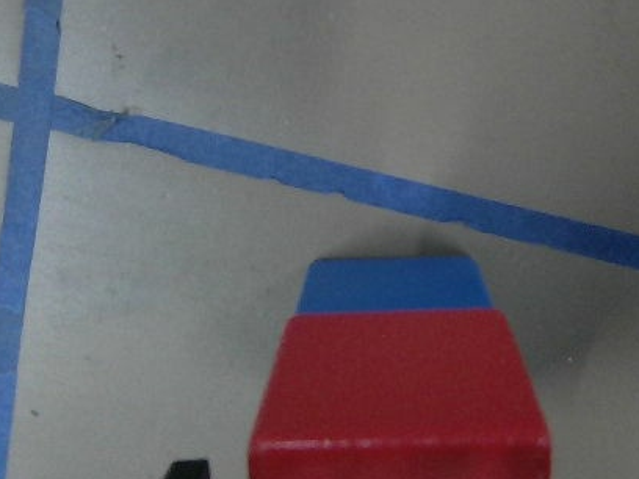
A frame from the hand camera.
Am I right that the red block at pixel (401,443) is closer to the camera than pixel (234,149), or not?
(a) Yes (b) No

(a)

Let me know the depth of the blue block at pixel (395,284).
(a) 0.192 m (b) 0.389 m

(a)

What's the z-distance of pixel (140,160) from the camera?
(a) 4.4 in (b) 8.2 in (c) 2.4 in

(b)

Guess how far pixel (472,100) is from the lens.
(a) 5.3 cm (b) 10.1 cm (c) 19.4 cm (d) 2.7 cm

(c)

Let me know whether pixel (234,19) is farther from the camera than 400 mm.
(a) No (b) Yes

(a)

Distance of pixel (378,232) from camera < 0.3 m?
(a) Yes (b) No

(a)

